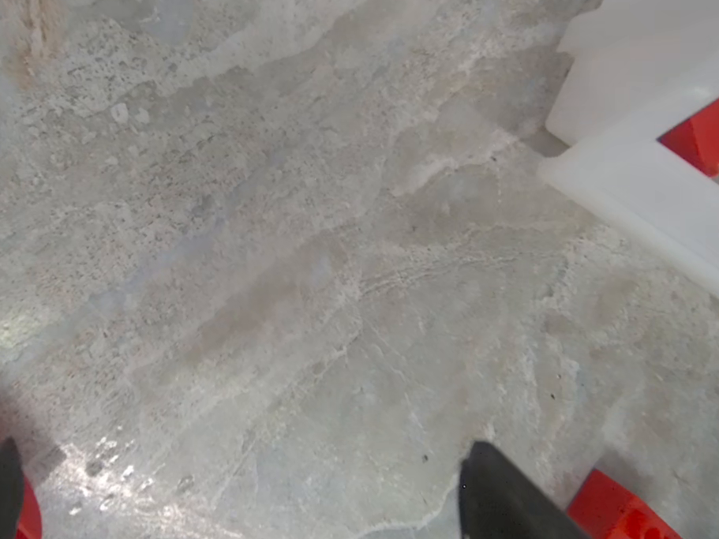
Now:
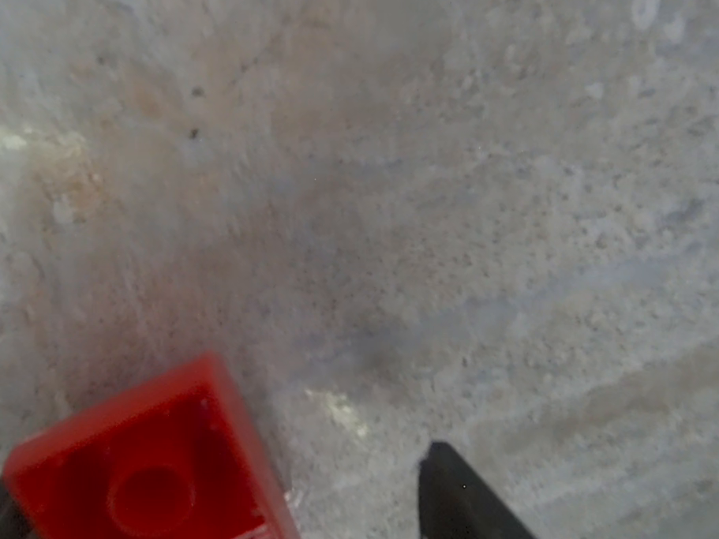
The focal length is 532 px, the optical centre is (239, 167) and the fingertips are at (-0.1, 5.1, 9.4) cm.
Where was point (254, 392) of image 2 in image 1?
out of view
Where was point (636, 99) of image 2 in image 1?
[139, 157]
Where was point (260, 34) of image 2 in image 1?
out of view
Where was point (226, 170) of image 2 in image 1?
out of view
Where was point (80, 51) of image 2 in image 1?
out of view
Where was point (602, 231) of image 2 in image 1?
[156, 231]
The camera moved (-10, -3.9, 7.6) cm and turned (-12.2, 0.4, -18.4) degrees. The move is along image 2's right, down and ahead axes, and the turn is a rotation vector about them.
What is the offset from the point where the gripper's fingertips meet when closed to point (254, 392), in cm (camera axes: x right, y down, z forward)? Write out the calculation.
Same point in image 1: out of view, so can't triangulate
Depth ≈ 10.3 cm
Right of the camera ≈ 0.3 cm
Down from the camera ≈ 4.1 cm
From the fingertips = (right, down, depth) - fingertips = (0.3, 4.1, 10.3) - (-0.1, 5.1, 9.4) = (0.4, -1.0, 0.9) cm
Between the fingers? maybe
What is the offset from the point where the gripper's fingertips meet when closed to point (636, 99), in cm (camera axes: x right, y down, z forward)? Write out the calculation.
Same point in image 1: (139, 157)
Lens distortion: small
With the camera's turn undone = (139, 157) rotated by (12.2, -0.4, 18.4) degrees = (159, 10)
Disparity in x = 159 - 636 = -477 px
Pixels from centre = 159 - 239 = -80 px
Depth = (focal length × move right - pixels from centre × move ahead) / disparity = (532 × (-10) - (-80) × 7.6) / (-477) = (-5320 - (-608)) / (-477) = -4712 / (-477) = 9.9 cm
Right of the camera = (x - centre x) × depth / focal length = (636 - 239) × 9.9 / 532 = 7.4 cm
Down from the camera = (y - centre y) × depth / focal length = (99 - 167) × 9.9 / 532 = -1.3 cm
From the fingertips = (right, down, depth) - fingertips = (7.4, -1.3, 9.9) - (-0.1, 5.1, 9.4) = (7.5, -6.4, 0.5) cm
Between the fingers? no
